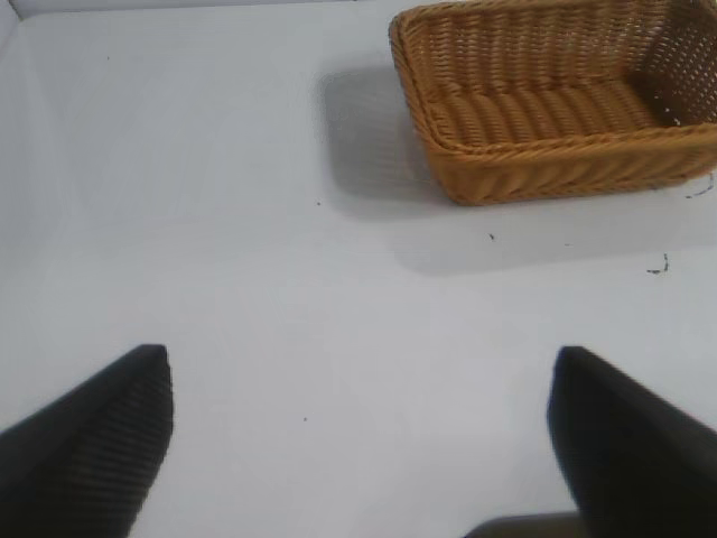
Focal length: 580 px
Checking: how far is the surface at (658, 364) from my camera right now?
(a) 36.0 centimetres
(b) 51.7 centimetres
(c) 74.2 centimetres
(a) 36.0 centimetres
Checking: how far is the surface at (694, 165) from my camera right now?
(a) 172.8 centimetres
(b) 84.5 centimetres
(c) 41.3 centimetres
(c) 41.3 centimetres
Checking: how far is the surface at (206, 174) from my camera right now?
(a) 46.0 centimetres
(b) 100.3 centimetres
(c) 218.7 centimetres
(a) 46.0 centimetres
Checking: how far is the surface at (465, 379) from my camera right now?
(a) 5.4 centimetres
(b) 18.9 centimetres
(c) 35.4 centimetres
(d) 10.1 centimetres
(c) 35.4 centimetres
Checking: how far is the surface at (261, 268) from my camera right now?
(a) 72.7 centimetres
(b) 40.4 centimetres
(b) 40.4 centimetres
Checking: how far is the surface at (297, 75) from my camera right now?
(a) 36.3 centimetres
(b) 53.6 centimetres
(b) 53.6 centimetres
